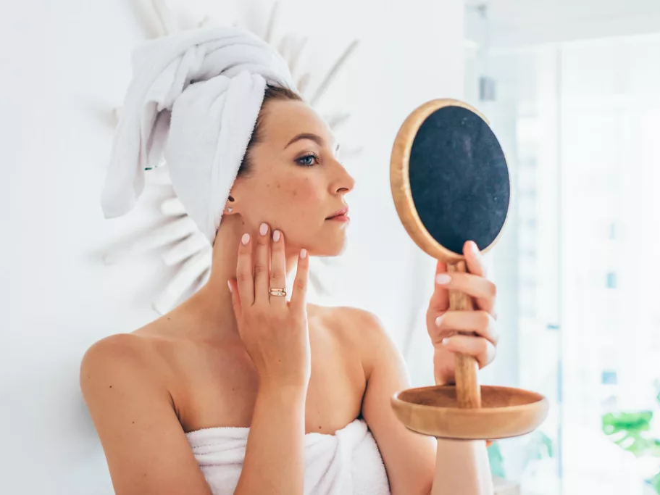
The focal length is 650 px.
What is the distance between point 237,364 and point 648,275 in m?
1.50

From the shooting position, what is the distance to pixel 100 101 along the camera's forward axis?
101 cm

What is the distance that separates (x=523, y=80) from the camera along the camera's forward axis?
7.28ft

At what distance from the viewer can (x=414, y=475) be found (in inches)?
38.7

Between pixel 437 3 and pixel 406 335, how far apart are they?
2.96ft

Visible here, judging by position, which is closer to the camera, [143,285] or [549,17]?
[143,285]

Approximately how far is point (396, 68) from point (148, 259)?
2.91 feet

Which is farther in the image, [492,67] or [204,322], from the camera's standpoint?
[492,67]

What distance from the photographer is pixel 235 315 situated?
0.98 m

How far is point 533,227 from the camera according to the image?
2.19 m

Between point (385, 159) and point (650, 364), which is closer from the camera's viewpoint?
point (385, 159)

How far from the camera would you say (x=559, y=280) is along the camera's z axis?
2146mm

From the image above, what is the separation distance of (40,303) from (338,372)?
0.45 metres

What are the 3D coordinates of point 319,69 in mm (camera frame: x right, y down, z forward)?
(-24, -391, 1437)

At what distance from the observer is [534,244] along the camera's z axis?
2.18m

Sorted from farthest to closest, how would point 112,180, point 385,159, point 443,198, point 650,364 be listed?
point 650,364, point 385,159, point 112,180, point 443,198

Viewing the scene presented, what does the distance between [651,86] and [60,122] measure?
1.75 meters

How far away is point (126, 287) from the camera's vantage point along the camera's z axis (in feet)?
3.42

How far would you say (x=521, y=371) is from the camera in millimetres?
2182

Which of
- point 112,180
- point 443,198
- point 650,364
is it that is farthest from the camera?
point 650,364

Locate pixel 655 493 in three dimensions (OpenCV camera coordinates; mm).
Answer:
(1002, 759, 1991)

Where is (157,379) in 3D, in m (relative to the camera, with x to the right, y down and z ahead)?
(-0.23, 0.18, 0.90)

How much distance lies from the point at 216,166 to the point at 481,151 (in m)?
0.42
